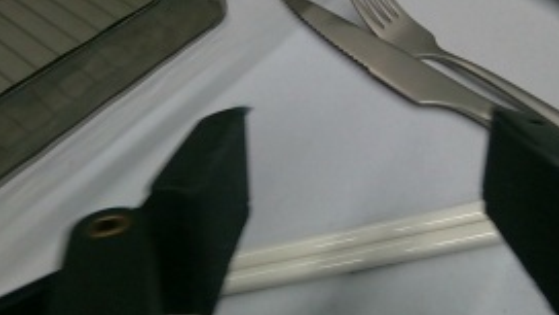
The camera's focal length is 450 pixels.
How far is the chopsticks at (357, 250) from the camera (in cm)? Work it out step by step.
Real span ≈ 1.4 cm
Edge pixels: (353, 228), (361, 268)
Apparent span = √((361 - 353)² + (268 - 228)²) = 41 px
Depth = focal length · real span / apparent span = 450 · 1.4 / 41 = 15.4 cm
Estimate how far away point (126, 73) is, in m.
0.180
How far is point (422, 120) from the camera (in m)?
0.187
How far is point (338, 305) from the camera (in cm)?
14.1
